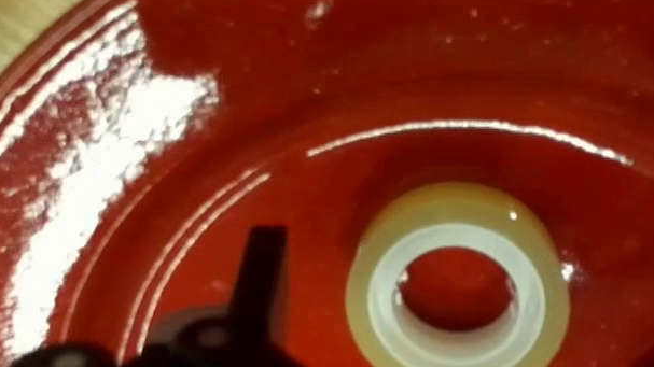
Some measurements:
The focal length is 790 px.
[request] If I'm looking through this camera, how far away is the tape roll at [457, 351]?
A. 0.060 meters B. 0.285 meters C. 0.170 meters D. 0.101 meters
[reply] C
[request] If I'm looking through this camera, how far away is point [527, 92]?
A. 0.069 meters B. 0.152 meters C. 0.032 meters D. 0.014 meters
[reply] B
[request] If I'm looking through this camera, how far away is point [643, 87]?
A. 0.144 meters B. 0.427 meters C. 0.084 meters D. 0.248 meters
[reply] A
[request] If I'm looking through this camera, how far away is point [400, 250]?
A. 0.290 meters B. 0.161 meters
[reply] B
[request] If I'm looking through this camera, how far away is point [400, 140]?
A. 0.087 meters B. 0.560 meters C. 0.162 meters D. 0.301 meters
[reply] C
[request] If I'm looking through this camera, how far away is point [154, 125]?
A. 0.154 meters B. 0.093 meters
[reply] A
